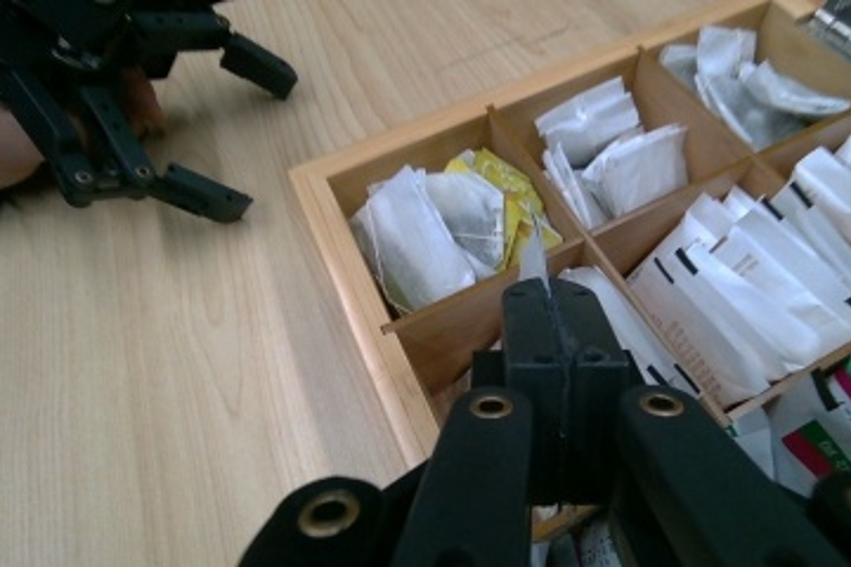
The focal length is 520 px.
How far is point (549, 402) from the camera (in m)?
0.079
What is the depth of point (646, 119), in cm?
21.6
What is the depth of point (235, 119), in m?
0.313
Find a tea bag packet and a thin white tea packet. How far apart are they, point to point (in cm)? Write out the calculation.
Tea bag packet: at (414, 258), depth ≈ 17.7 cm
Thin white tea packet: at (778, 90), depth ≈ 19.9 cm
Gap in the image plane ≈ 15.3 cm
Depth gap = 19.9 - 17.7 = 2.2 cm
Straight-line distance = √(gap in the image plane² + depth gap²) = √(15.3² + 2.2²) = 15.5 cm
